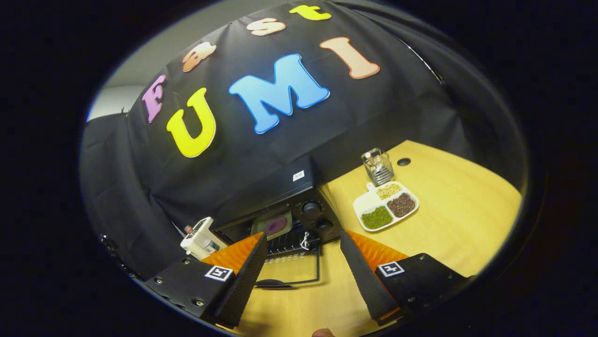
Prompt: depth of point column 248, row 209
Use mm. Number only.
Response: 326

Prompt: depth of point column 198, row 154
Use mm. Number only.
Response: 581

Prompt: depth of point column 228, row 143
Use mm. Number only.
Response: 564

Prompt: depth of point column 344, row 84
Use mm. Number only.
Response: 471

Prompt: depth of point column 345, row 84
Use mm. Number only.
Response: 471

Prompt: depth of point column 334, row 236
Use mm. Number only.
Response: 330

